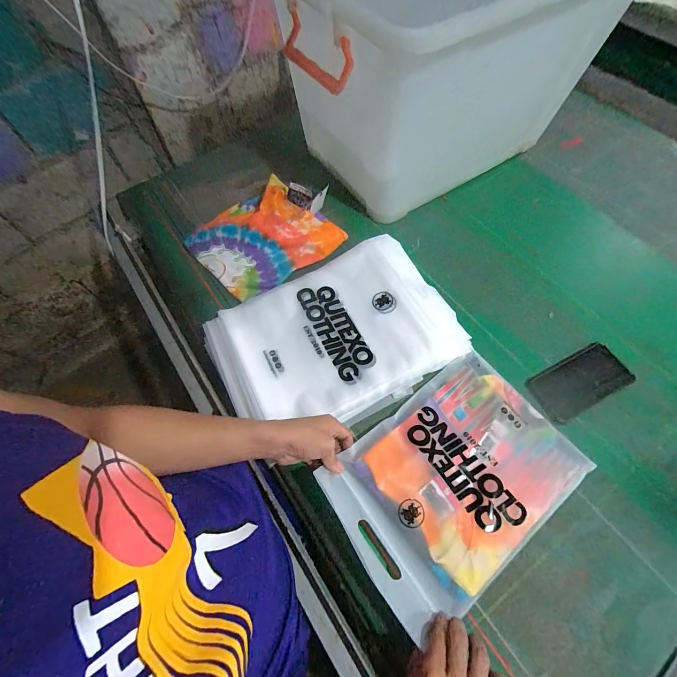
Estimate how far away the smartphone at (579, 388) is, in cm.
55.1
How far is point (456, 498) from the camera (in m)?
0.460
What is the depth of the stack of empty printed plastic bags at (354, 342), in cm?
56.2
